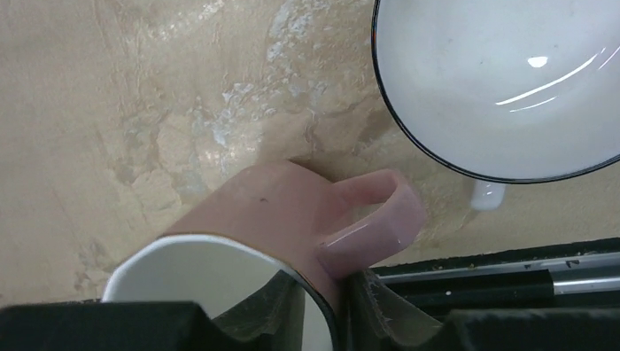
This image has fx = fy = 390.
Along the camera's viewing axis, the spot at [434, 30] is 6.5 inches out.
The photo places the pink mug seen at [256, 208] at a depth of 5.3 inches.
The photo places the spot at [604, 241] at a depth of 7.9 inches.
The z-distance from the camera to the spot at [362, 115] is 7.7 inches.
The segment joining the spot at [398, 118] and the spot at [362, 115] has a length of 2.4 inches.
